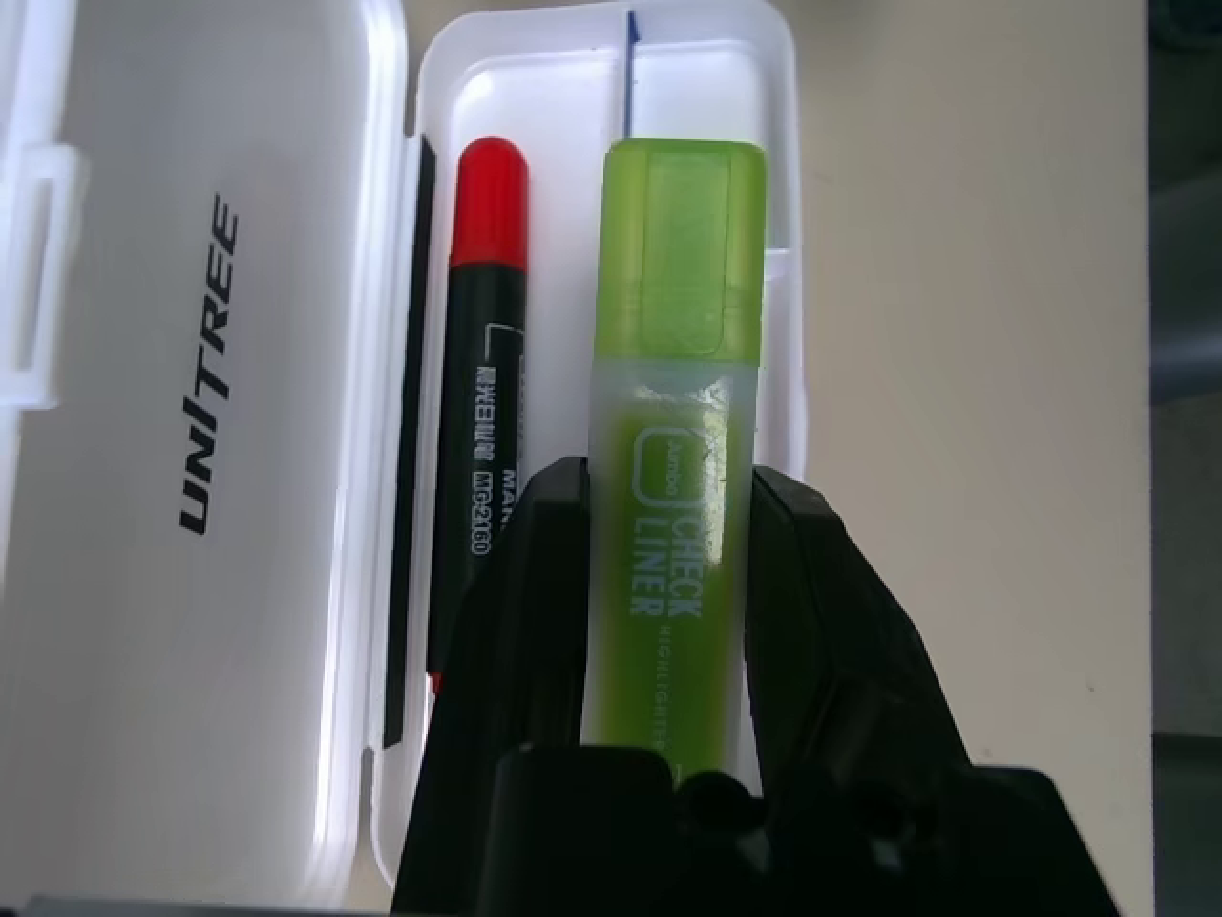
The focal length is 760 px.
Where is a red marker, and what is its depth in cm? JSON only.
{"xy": [485, 306], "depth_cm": 16.0}
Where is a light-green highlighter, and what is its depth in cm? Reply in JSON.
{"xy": [684, 201], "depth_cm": 10.7}
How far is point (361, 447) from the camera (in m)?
0.15
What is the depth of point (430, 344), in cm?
16.5
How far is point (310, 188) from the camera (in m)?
0.14
